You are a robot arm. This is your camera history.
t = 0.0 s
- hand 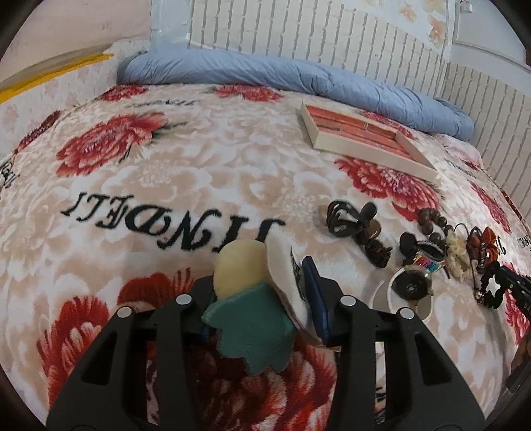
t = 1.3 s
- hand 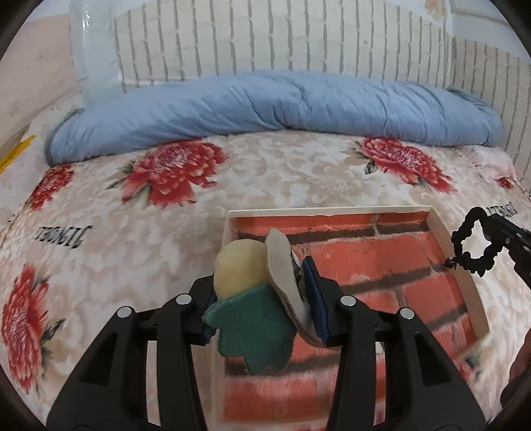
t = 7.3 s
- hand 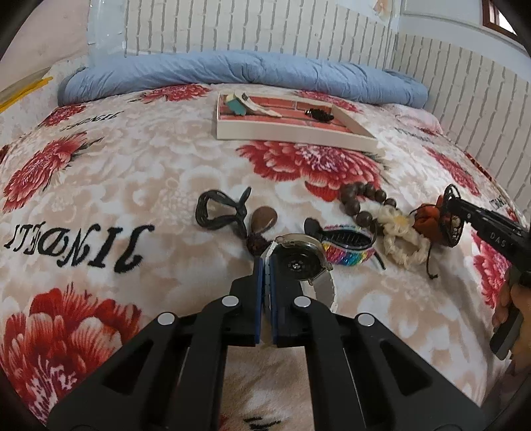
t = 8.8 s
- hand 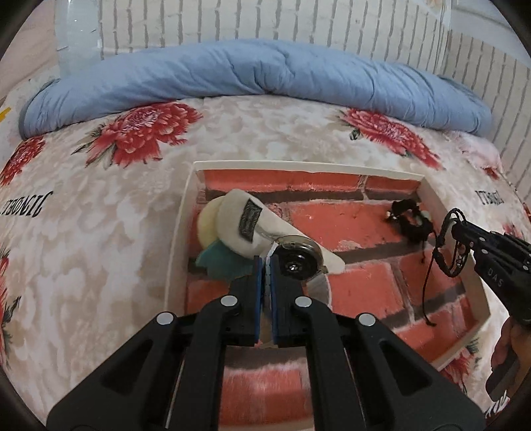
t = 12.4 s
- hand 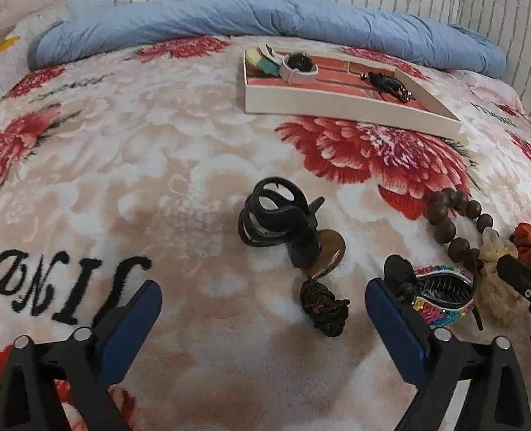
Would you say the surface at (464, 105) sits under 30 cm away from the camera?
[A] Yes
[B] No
B

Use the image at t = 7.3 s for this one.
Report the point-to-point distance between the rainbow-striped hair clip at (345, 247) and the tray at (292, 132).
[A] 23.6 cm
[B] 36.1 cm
A

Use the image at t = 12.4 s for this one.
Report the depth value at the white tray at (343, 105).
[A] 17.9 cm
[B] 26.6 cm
B

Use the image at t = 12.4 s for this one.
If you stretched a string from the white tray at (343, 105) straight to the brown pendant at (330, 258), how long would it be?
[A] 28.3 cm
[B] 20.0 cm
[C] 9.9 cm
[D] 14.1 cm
B

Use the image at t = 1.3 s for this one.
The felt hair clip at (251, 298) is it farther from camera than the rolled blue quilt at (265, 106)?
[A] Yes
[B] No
B

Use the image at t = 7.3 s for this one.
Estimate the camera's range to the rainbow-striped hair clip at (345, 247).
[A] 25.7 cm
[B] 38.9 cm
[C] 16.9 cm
C

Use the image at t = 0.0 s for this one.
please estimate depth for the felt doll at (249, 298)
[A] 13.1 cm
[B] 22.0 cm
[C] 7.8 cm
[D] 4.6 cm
C

